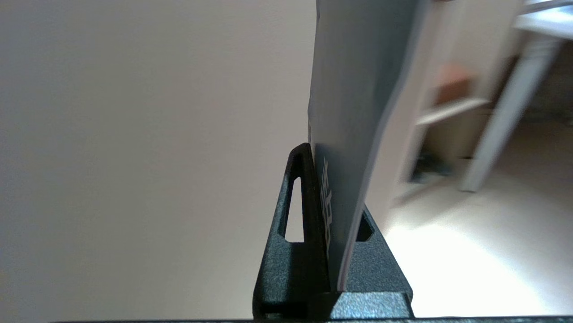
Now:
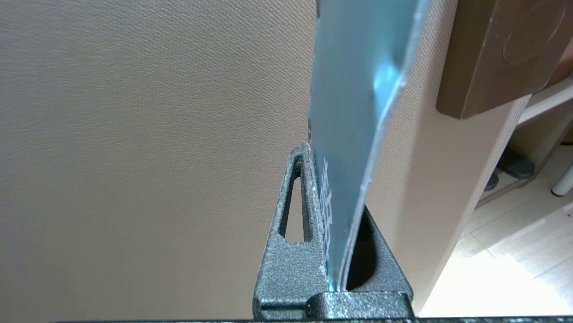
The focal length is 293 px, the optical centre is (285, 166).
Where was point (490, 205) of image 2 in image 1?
[421, 199]
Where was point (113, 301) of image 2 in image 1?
[203, 93]
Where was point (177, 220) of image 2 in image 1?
[271, 25]
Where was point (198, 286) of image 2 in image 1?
[254, 108]
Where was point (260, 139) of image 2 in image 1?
out of view
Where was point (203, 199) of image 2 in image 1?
[290, 12]
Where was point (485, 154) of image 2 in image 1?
[431, 58]
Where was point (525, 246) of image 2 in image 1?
[447, 228]
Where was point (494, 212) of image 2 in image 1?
[424, 204]
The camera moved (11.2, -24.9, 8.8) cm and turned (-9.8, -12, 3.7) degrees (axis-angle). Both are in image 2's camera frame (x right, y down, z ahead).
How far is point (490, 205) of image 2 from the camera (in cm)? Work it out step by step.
Match in image 1: (421, 199)
Lens distortion: small
With the camera's turn undone = (421, 199) rotated by (9.8, 12, -3.7) degrees = (505, 137)
Disparity in y = 137 - 205 = -68 px
Pixels from centre = 137 - 166 = -29 px
Depth = (focal length * move down - pixels from centre * move ahead) / disparity = (293 * (-24.9) - (-29) * 8.8) / (-68) = (-7295.7 - (-255.2)) / (-68) = -7040.5 / (-68) = 103.5 cm
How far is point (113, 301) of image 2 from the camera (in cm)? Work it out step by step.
Match in image 1: (203, 93)
Lens distortion: small
With the camera's turn undone = (203, 93) rotated by (9.8, 12, -3.7) degrees = (257, 44)
Disparity in y = 44 - 301 = -257 px
Pixels from centre = 44 - 166 = -122 px
Depth = (focal length * move down - pixels from centre * move ahead) / disparity = (293 * (-24.9) - (-122) * 8.8) / (-257) = (-7295.7 - (-1073.6)) / (-257) = -6222.1 / (-257) = 24.2 cm
